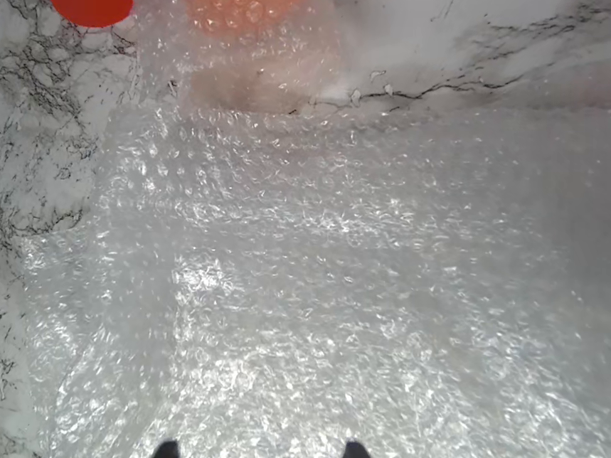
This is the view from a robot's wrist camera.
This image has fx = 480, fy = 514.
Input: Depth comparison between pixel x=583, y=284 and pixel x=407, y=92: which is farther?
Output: pixel x=407, y=92
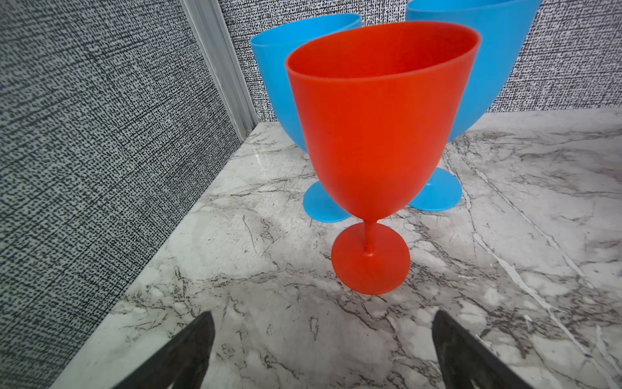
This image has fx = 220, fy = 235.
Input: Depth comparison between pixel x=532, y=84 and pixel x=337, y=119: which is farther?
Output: pixel x=532, y=84
